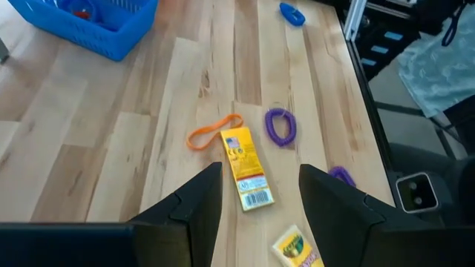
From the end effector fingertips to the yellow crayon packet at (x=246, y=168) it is 16.5 cm.
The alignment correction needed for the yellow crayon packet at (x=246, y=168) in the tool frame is 0.2 cm to the left and 7.3 cm down.
